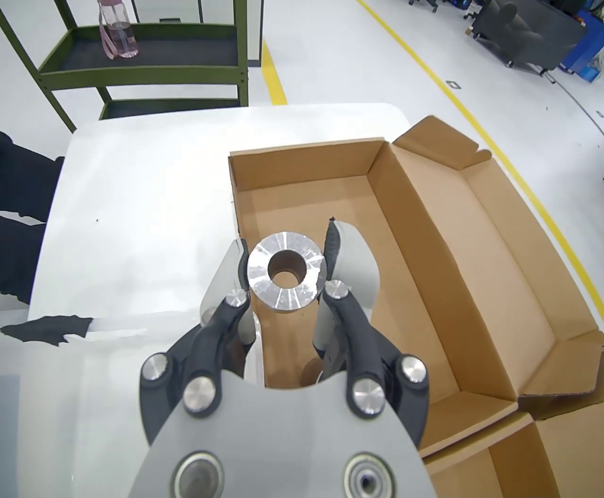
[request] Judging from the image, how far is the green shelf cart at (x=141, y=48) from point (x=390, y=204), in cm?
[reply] 106.0
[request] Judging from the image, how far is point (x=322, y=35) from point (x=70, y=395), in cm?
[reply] 255.9
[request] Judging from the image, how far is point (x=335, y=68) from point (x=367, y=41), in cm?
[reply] 68.5
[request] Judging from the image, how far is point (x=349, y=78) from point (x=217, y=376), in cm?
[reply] 199.6
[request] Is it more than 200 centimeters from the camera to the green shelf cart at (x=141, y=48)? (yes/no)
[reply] no
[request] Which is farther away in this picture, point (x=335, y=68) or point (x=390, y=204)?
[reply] point (x=335, y=68)
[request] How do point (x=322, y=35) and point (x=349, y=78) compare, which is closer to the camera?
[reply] point (x=349, y=78)
